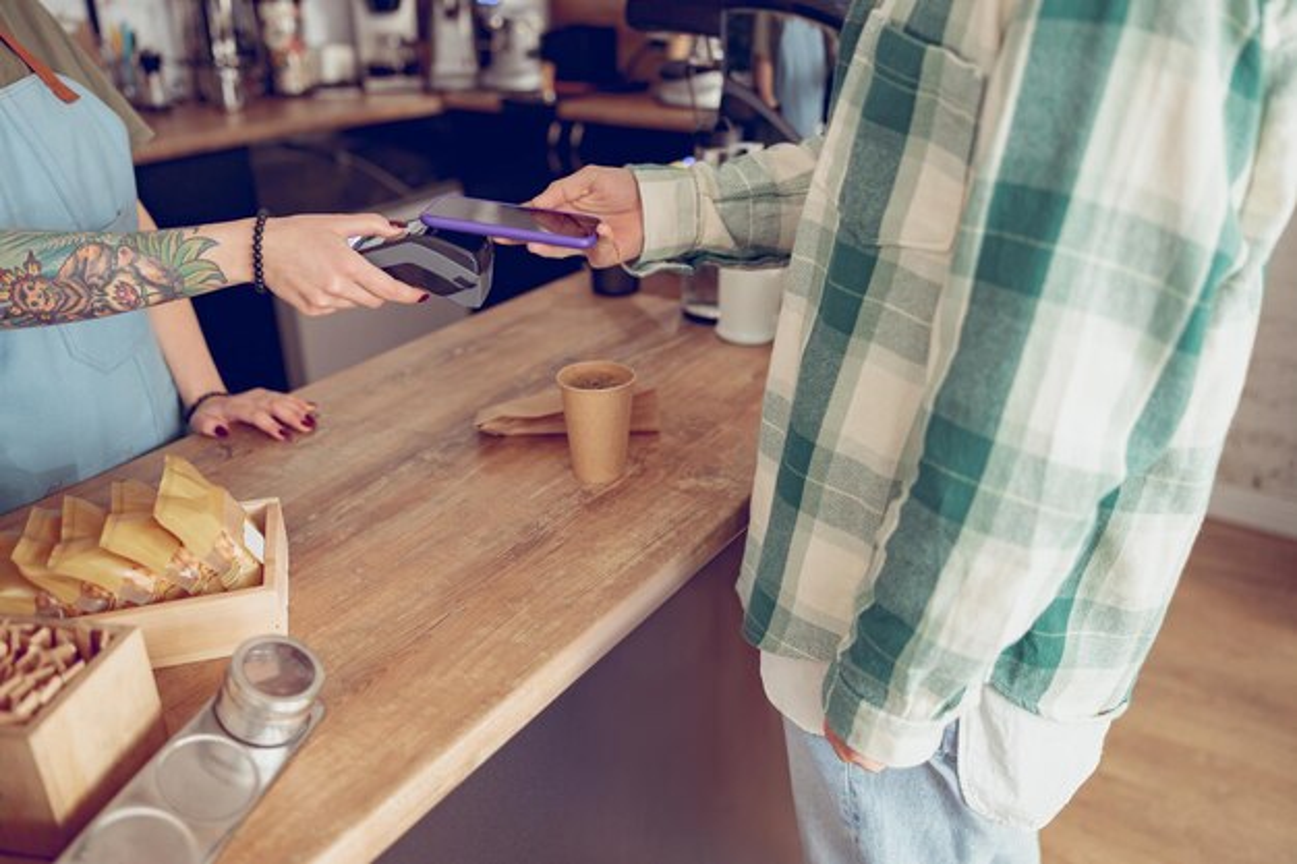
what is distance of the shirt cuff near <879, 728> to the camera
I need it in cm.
About 113cm from the camera.
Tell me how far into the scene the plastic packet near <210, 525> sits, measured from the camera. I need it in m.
It's 1.15m away.
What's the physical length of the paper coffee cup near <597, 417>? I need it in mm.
About 111mm, I think.
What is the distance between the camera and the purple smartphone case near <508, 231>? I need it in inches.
Estimated at 53in.
